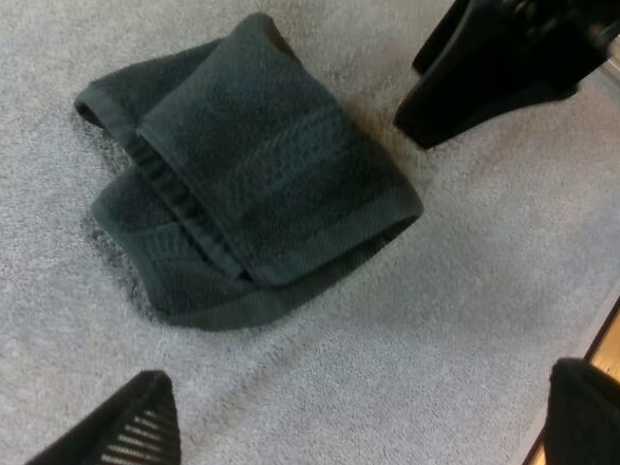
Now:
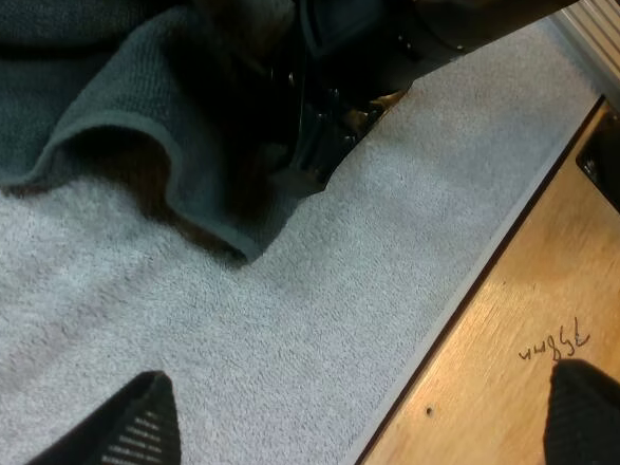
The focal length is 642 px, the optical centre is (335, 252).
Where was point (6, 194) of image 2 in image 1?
[143, 318]
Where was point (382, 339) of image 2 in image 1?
[485, 434]
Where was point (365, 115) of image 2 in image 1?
moved
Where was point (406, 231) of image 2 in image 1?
[501, 324]
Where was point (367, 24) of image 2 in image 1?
moved
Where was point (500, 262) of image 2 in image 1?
[601, 348]
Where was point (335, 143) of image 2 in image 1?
moved
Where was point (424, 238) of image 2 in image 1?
[520, 329]
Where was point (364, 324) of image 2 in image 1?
[466, 420]
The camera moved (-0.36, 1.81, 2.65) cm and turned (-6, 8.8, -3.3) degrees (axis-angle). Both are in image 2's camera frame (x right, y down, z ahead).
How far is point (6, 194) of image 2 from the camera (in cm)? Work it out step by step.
Match in image 1: (143, 318)
Lens distortion: small
Corrected for the turn = (143, 318) rotated by (6, -8.8, 3.3) degrees = (29, 238)
Parallax in y = 238 − 194 = 44 px
Pixels from centre = 238 − 252 = -14 px
Depth = (focal length × move down − pixels from centre × move ahead) / parallax = (642 × 1.81 − (-14) × 2.65) / 44 = (1162.02 − (-37.1)) / 44 = 1199.12 / 44 = 27.3 cm
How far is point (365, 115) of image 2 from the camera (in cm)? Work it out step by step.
Match in image 1: it moved, so can't triangulate
Depth by eye ≈ 28.7 cm
